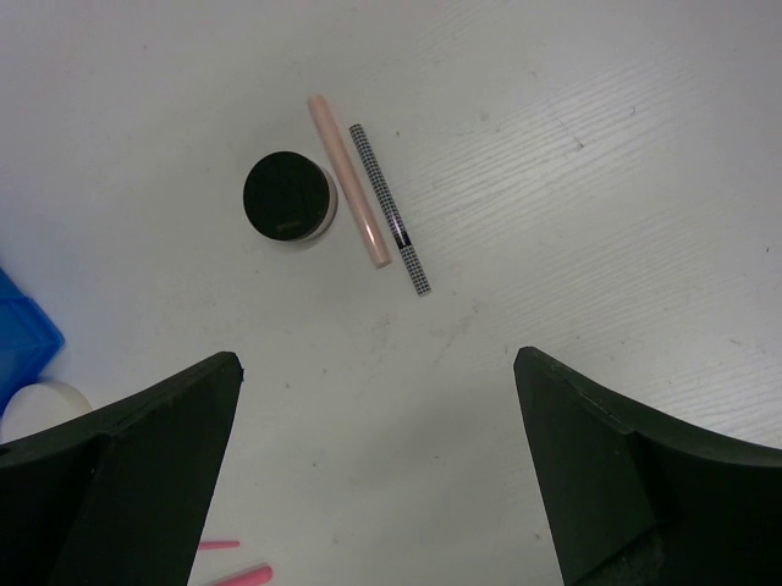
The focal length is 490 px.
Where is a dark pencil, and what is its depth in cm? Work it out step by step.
Position in the image: (391, 210)
Edges: (354, 124), (425, 293)
Span in pixels = √((425 − 354)² + (293 − 124)²) = 183 px
True span ≈ 13.0 cm
Distance = focal length × true span ÷ span in pixels = 490 × 13.0 ÷ 183 = 34.8 cm
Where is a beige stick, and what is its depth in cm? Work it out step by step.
Position in the image: (348, 182)
Edges: (314, 95), (383, 265)
Span in pixels = √((383 − 314)² + (265 − 95)²) = 183 px
True span ≈ 13.2 cm
Distance = focal length × true span ÷ span in pixels = 490 × 13.2 ÷ 183 = 35.3 cm
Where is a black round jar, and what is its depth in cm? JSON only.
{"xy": [287, 198], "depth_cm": 33.0}
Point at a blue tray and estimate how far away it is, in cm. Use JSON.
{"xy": [18, 330], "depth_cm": 38.0}
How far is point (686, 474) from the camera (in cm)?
6.3
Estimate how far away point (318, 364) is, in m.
0.361
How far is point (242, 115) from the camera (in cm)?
36.3
